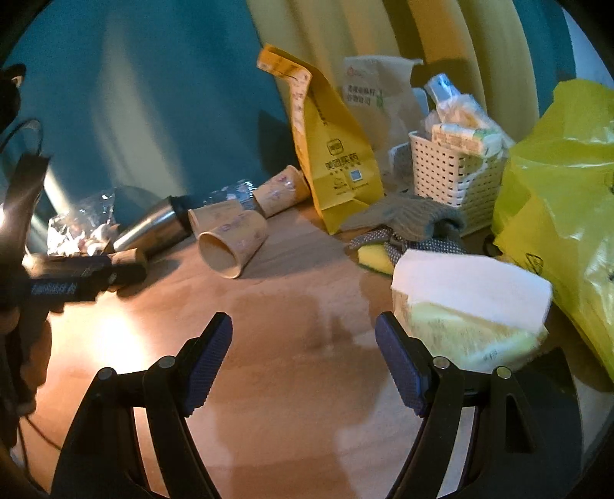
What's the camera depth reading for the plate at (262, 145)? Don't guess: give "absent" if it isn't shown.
absent
Tell me the distance from the viewpoint to the surface at (207, 152).
0.394m, roughly.
Is there a white basket in view?
yes
Give the pixel coordinates of any cups. Don't guess: give "absent" if it isn't shown.
(232, 242)
Along the viewing direction, how far away is the surface at (381, 113)?
The surface at (381, 113) sits about 0.280m away.
